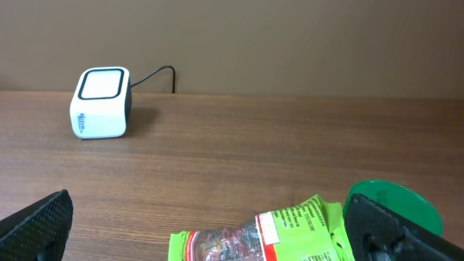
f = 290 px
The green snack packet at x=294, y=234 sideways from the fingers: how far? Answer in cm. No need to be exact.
right 7
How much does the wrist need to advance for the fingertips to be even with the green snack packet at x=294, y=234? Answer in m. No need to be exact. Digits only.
0.09
